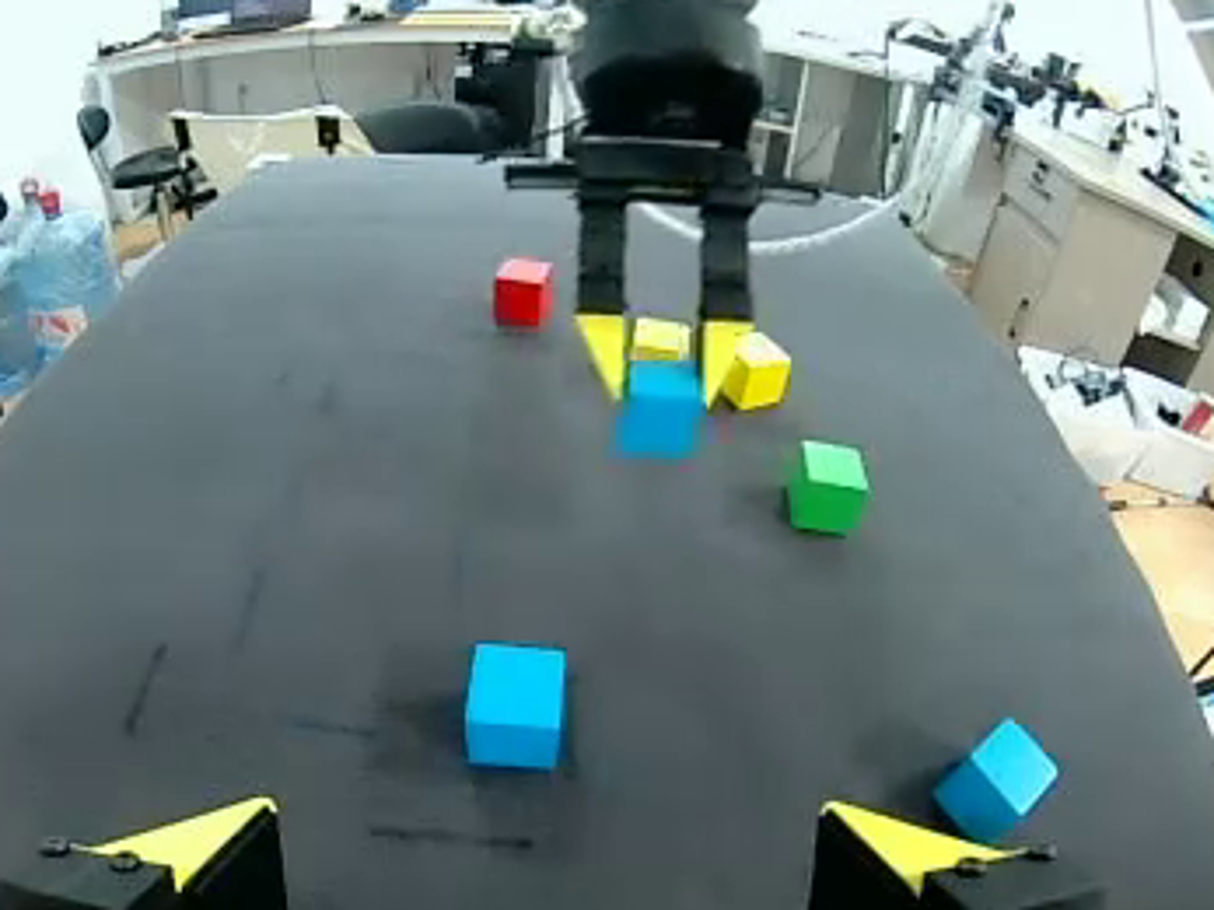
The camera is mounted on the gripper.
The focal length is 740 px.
<question>Rotate this picture by 180°. Which side is the blue cube near (516,701) on relative to the yellow cube near (757,386), left or right? Return JSON.</question>
<answer>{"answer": "right"}</answer>
<question>To push the blue cube near (516,701) toward the yellow cube near (757,386), which side of the blue cube near (516,701) does my hand go on, right or left, from the camera's view? Return JSON.</question>
<answer>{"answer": "left"}</answer>
<question>Sorting the blue cube near (516,701) and the green cube near (827,474) by pixel row counted from the top, smallest first, which ends up first in the list: the blue cube near (516,701) or the green cube near (827,474)? Return JSON.</question>
<answer>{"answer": "the green cube"}</answer>
<question>Would `dist(the blue cube near (516,701)) < dist(the yellow cube near (757,386))` evaluate to true, with dist measured from the camera? Return JSON.</question>
<answer>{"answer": "yes"}</answer>
